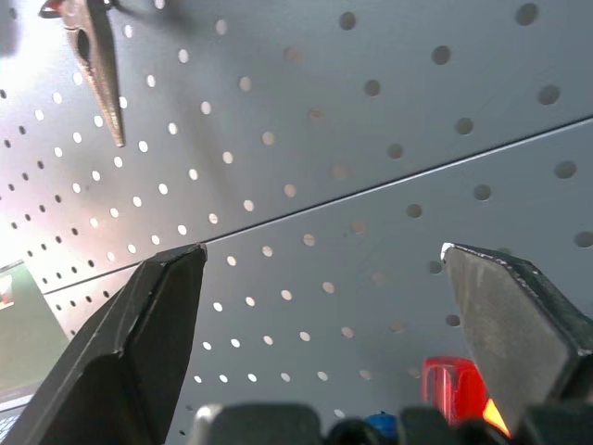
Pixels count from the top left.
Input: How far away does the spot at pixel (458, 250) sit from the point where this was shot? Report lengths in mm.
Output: About 98 mm
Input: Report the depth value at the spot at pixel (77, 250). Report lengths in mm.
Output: About 265 mm
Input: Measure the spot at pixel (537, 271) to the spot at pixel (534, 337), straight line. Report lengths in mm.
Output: About 16 mm
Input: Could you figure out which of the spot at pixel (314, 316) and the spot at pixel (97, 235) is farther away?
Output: The spot at pixel (97, 235)
